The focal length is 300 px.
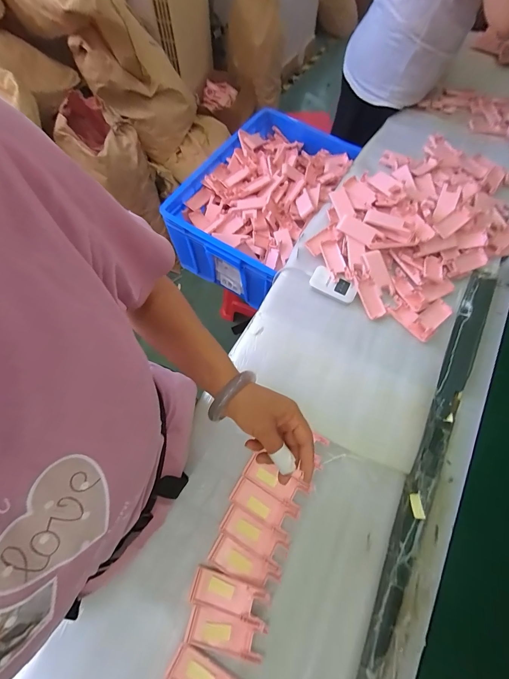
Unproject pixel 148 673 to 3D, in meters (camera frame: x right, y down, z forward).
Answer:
(-0.134, 0.422, 0.398)

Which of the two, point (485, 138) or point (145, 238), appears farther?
point (485, 138)

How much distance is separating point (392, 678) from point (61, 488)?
483 millimetres

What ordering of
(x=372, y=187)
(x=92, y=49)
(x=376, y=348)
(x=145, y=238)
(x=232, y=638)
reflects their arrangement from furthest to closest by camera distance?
(x=92, y=49) > (x=372, y=187) > (x=376, y=348) > (x=232, y=638) > (x=145, y=238)

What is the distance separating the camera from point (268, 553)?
0.441 m

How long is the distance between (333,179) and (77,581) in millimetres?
900

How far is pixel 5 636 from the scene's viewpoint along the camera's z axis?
0.618 ft

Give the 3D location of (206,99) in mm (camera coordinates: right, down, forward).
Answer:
(-275, -1399, 1687)

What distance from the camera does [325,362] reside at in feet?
1.818

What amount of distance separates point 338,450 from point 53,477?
41.1 centimetres

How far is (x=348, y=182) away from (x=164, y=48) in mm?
1386

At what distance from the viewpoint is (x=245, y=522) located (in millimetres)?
458

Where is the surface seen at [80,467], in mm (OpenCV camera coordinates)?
(-120, 87, 214)

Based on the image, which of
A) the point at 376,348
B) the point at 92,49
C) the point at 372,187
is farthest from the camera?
the point at 92,49

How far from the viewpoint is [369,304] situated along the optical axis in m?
0.587

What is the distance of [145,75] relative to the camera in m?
1.290

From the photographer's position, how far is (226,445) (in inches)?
19.39

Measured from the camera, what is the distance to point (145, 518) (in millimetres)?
346

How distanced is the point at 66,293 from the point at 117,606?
0.464 m

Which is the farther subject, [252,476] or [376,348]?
[376,348]

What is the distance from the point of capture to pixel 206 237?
0.729 m

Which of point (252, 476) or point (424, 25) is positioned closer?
point (252, 476)

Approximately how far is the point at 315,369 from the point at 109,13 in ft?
4.372
